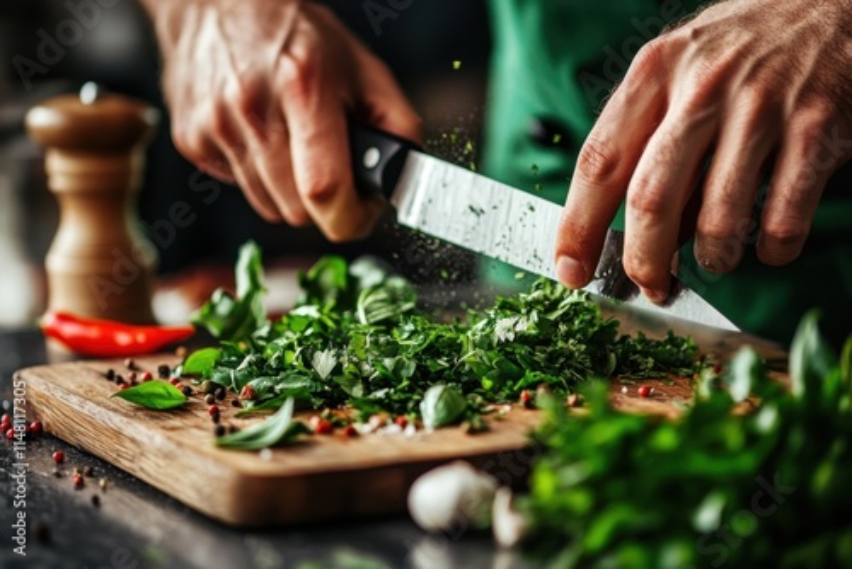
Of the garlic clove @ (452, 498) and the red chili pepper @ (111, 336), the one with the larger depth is the red chili pepper.
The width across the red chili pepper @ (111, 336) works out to 2.3 cm.
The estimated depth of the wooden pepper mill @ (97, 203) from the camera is 122.3 cm.
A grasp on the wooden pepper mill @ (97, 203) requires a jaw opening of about 5.0 cm.
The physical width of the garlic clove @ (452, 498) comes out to 3.0 cm.
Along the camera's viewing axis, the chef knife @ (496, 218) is 100.8 cm out.
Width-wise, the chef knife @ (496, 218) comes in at 4.1 cm.
